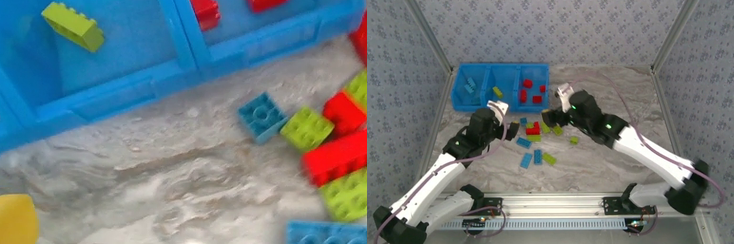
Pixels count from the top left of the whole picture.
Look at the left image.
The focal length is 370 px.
The single lime brick @ (73, 26), length end to end, in centimetres? Answer: Somewhere around 7.1 centimeters.
Estimate the camera's range to the single lime brick @ (73, 26). In centimetres, please. Answer: It's about 37.9 centimeters away.
